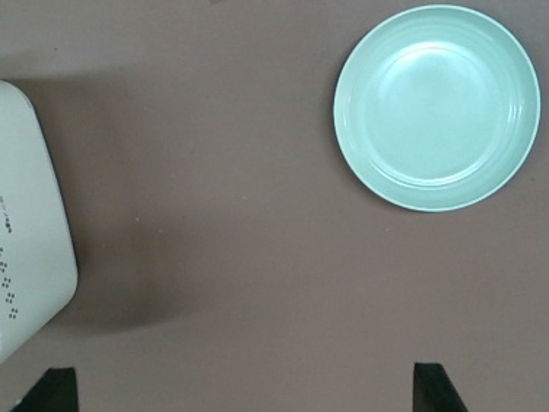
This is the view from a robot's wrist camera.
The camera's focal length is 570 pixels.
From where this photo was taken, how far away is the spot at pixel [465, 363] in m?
Maybe 0.614 meters.
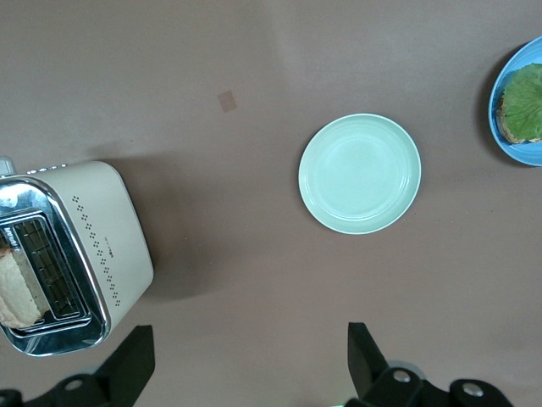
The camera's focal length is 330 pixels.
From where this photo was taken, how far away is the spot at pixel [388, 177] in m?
Maybe 0.548 meters.
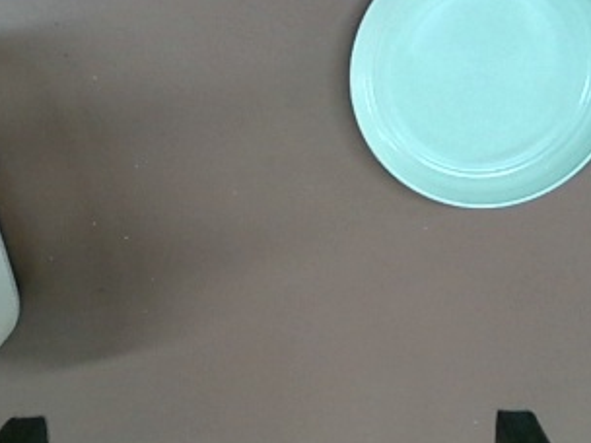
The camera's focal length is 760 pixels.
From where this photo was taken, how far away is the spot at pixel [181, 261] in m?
Maybe 0.612 meters.
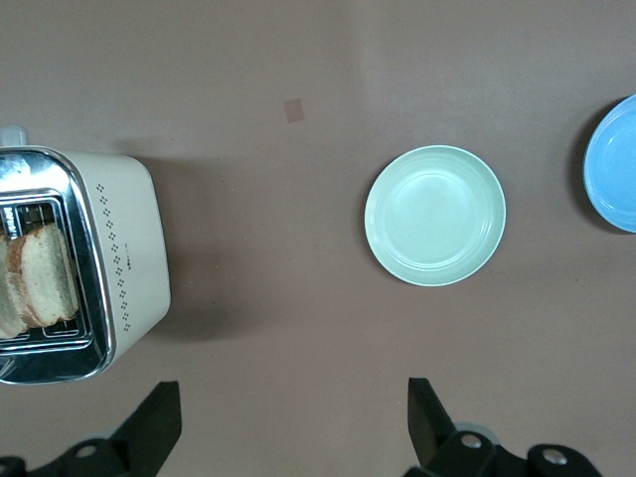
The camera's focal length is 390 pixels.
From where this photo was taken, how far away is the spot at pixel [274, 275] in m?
Maybe 0.577 meters.
